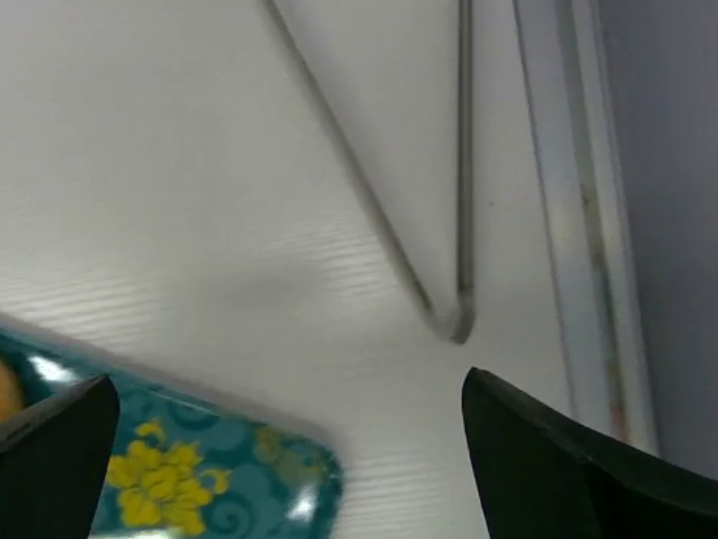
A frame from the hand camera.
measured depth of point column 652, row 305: 33.6 cm
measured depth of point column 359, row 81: 31.5 cm
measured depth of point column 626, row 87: 33.5 cm
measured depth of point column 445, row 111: 32.0 cm
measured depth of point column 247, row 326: 30.5 cm
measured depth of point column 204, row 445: 29.9 cm
